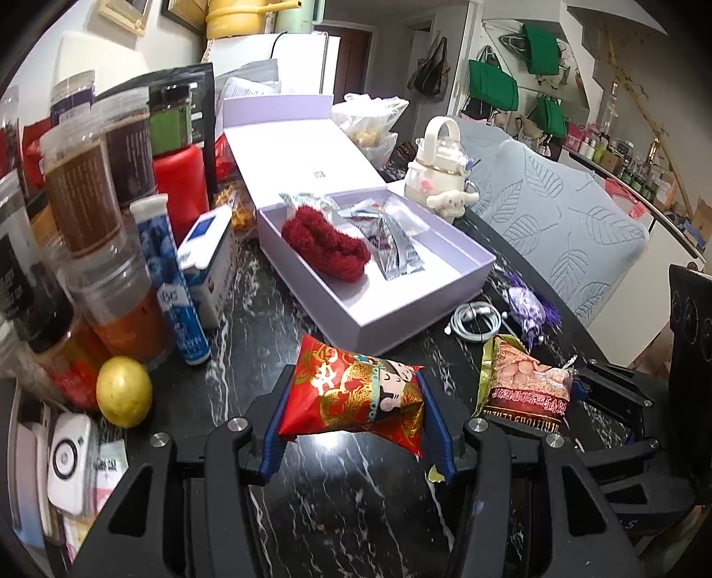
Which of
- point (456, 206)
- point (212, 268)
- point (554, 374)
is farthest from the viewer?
point (456, 206)

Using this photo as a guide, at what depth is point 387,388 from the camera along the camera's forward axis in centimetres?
9.7

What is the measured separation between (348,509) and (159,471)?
15.4 cm

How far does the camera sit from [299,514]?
146mm

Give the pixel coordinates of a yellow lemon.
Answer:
(123, 391)

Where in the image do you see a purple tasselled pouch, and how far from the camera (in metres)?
(527, 305), 0.291 metres

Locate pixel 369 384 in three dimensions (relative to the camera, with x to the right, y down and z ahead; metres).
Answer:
(0.005, 0.030, 0.096)

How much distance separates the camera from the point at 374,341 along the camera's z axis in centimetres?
23.5

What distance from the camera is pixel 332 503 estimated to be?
15.6cm

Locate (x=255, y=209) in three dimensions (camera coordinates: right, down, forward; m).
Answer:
(-0.129, -0.119, 0.326)

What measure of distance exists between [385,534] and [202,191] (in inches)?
15.36

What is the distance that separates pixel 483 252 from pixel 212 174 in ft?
1.38

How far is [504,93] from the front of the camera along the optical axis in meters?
1.31

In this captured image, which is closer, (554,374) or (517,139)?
(554,374)

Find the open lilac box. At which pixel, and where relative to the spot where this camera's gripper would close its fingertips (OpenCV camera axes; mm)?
[401,311], offset (40, -25, 100)

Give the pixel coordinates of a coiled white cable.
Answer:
(474, 320)

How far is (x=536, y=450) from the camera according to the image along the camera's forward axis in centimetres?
6.3

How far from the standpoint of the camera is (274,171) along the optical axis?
13.95 inches

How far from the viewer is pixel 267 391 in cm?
21.6

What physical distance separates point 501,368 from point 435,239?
0.28 meters

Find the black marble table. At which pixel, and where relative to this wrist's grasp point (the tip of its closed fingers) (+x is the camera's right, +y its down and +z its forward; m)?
(312,511), offset (-0.030, 0.115, 0.019)

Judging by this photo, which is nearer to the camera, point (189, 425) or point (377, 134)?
point (189, 425)
